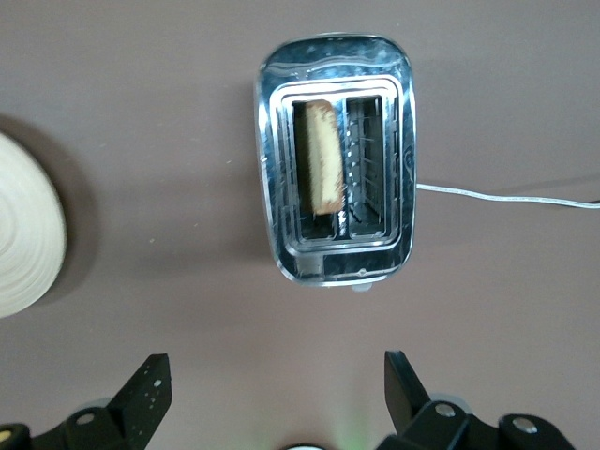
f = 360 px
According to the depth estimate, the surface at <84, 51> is 19.3 inches from the camera.
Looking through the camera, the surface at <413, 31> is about 19.3 inches away.
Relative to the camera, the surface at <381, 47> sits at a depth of 13.0 inches.
